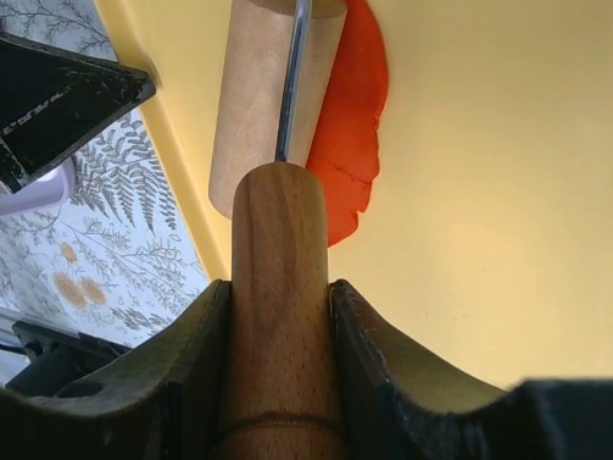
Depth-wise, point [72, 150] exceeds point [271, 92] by 5.2 centimetres.
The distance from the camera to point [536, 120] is 18.7 centimetres.
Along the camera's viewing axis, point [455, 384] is 7.6 centimetres out.
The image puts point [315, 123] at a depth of 20.7 centimetres.
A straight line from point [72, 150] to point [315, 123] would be 11.4 centimetres long.
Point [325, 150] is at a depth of 23.4 centimetres.
